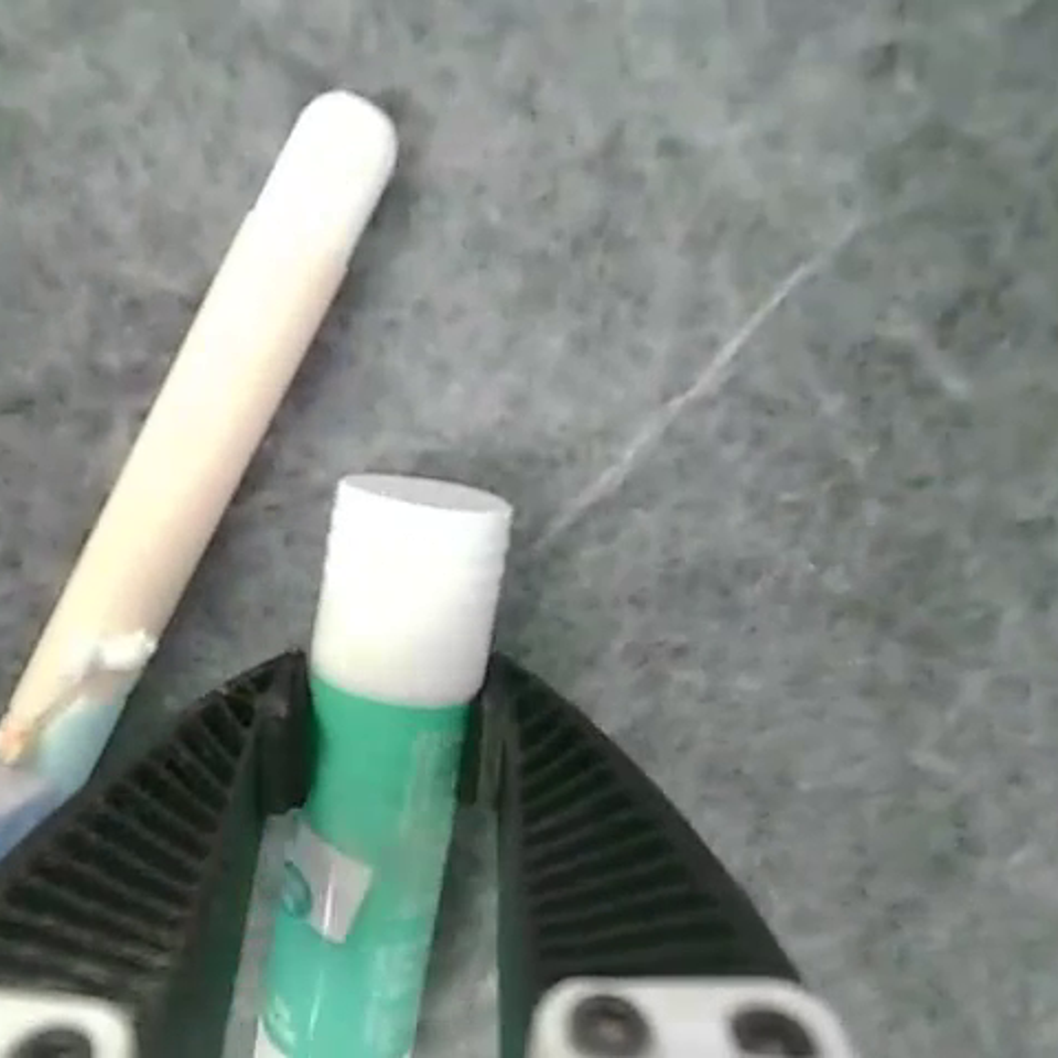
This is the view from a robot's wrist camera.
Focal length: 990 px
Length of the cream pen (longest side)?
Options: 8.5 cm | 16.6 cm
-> 8.5 cm
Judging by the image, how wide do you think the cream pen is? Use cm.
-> 1.3 cm.
